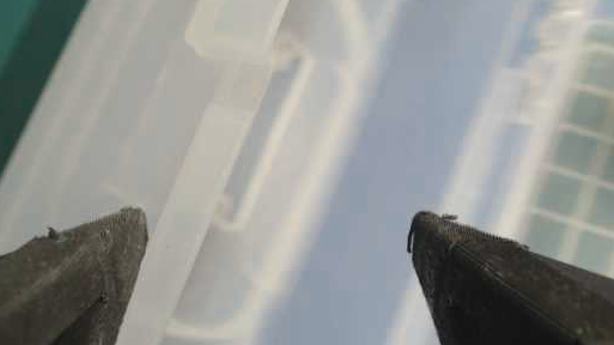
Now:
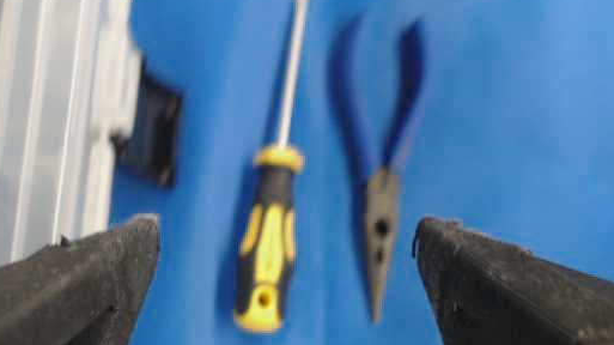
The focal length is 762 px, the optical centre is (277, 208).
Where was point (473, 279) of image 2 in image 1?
on the gripper
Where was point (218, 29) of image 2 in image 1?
out of view
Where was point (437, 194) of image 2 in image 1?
out of view
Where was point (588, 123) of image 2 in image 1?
out of view
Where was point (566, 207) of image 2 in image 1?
out of view
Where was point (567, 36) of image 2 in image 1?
out of view
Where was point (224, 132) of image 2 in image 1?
out of view
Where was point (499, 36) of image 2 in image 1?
out of view
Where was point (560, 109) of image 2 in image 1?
out of view
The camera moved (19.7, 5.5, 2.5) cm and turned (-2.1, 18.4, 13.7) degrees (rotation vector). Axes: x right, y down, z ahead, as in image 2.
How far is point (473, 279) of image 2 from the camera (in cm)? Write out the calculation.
In image 1: it moves with the camera, so can't triangulate
Depth by eye ≈ 12.6 cm
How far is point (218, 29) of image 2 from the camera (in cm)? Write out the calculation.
In image 1: out of view, so can't triangulate
Depth by eye ≈ 38.6 cm
